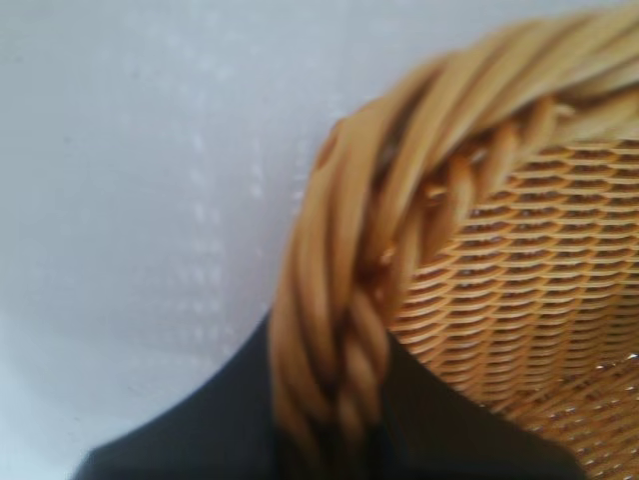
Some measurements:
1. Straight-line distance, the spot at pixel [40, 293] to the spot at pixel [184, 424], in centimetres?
roughly 11.2cm
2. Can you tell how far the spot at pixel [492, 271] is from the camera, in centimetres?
roughly 15.2cm
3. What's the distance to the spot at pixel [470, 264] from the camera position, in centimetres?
roughly 14.8cm
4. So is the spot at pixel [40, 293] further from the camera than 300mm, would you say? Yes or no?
no
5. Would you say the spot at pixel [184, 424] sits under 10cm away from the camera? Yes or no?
yes
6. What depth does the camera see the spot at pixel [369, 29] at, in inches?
roughly 6.1in
